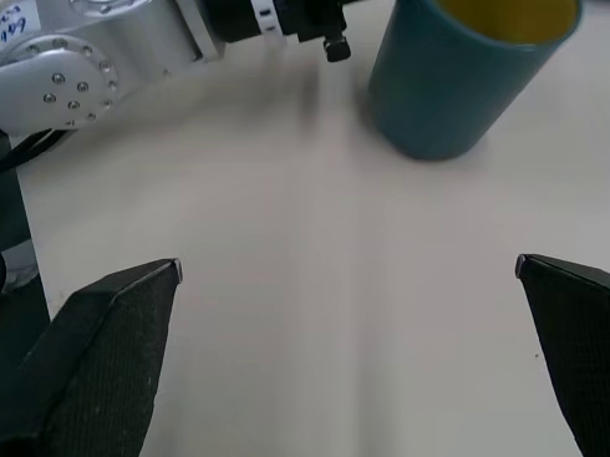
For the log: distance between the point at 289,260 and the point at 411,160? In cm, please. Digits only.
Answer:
9.7
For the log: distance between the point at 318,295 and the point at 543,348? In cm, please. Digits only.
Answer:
15.1
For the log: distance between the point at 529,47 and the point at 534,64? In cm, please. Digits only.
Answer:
1.3
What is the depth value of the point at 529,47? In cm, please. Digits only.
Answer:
19.7
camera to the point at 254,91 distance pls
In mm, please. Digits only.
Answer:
321
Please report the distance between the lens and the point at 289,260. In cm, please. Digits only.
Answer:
25.1
